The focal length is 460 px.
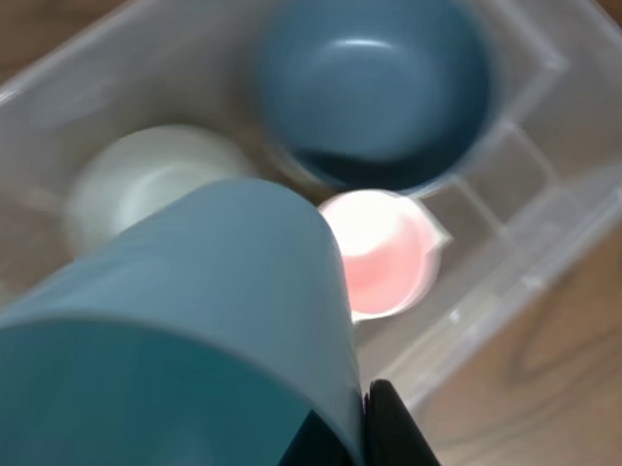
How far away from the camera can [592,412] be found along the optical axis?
1.199ft

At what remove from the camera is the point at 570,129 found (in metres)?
0.405

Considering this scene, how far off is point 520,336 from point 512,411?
0.204ft

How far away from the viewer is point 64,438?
3.86 inches

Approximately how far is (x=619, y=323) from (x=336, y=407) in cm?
40.8

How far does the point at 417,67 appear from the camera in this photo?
1.210 feet

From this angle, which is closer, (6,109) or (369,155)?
(369,155)

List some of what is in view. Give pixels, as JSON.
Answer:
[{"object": "blue cup", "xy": [162, 337]}]

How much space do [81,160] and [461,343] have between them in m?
0.351

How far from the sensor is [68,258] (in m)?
0.384

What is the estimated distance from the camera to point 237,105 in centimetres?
40.6

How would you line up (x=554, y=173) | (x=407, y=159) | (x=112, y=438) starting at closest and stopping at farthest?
(x=112, y=438), (x=407, y=159), (x=554, y=173)

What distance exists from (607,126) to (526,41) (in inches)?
4.32

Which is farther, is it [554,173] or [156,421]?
[554,173]

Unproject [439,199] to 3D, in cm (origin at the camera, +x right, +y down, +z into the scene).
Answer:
(11.3, -3.0, 39.4)

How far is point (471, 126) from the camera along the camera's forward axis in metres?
0.328

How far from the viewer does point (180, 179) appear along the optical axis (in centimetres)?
37.2

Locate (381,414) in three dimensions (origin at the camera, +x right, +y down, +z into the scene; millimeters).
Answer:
(12, 30, 74)
